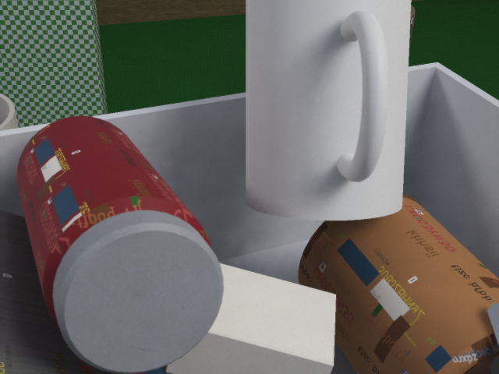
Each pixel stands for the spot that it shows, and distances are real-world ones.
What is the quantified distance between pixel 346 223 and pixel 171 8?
336.9 cm

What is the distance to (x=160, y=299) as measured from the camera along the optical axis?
225 mm

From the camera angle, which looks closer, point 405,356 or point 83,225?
point 83,225

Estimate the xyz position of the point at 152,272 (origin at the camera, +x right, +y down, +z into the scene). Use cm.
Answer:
(-3.2, 2.8, 22.0)

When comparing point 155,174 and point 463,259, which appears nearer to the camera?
point 155,174

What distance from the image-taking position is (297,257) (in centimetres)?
44.7

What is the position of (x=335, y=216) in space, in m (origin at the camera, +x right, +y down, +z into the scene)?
(0.039, 0.013, 0.299)

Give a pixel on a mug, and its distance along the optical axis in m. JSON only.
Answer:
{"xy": [326, 107], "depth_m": 0.290}

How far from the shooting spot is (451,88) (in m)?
0.415

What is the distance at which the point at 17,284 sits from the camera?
10.85 inches

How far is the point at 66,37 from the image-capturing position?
6.144 feet

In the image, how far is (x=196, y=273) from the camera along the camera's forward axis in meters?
0.227

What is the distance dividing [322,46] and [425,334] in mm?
132

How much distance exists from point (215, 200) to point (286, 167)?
4.77 inches

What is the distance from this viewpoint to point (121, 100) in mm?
2759

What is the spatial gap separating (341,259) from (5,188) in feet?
0.595

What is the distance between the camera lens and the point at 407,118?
440mm
